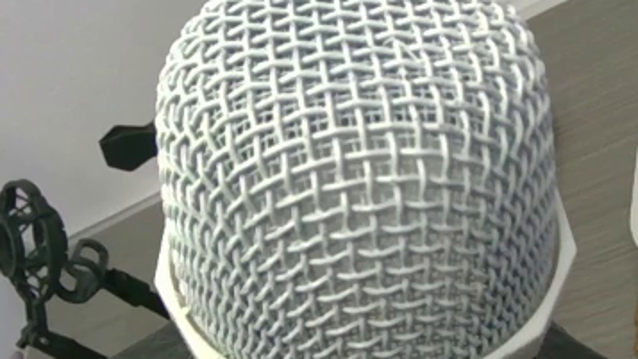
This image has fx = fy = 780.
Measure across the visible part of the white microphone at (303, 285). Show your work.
Physical size: about 4.8 cm
Edges: (158, 285), (560, 285)
Apparent size = 560 - 158 = 402 px
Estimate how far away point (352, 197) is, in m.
0.076
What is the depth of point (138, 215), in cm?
101.0
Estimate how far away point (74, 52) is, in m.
0.860
